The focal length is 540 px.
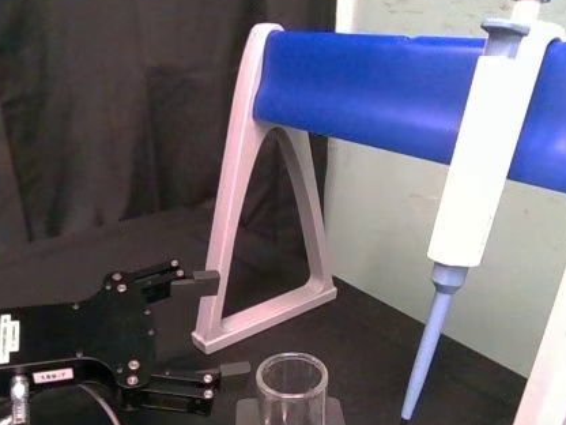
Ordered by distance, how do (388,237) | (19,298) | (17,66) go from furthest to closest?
(388,237)
(17,66)
(19,298)

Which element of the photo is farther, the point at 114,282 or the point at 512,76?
the point at 114,282

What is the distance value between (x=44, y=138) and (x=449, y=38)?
0.537m

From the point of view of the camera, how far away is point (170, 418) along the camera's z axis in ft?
1.323

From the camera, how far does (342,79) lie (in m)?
0.375

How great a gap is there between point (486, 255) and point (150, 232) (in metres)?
0.492

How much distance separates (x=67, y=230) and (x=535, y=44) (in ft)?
2.114

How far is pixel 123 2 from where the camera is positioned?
0.679 m

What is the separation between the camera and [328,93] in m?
0.384

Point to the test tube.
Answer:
(290,406)

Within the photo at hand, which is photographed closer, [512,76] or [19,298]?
[512,76]

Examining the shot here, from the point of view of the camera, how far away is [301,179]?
1.661ft

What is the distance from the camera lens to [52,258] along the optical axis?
2.195 feet

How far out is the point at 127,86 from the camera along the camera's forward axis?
0.719m

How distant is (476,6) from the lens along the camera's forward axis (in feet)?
2.395

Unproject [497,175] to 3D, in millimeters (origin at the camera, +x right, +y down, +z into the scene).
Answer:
(104, -18, 270)

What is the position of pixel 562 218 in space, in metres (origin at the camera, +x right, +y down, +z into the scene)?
(0.357, 0.009, 0.708)

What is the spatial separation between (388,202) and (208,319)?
533mm
